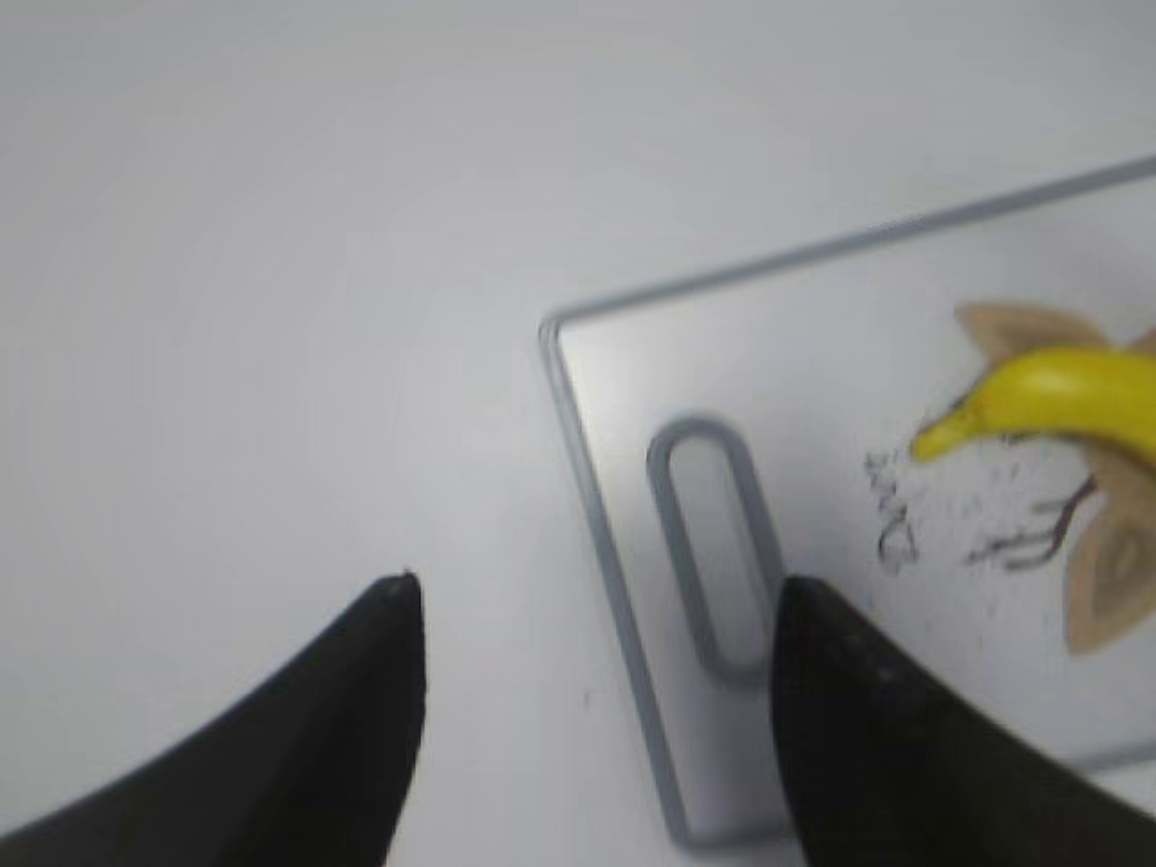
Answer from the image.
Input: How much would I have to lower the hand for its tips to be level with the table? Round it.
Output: Approx. 9 inches.
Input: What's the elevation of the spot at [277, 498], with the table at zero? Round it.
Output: Approx. 0 inches.
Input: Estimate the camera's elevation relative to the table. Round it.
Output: Approx. 13 inches.
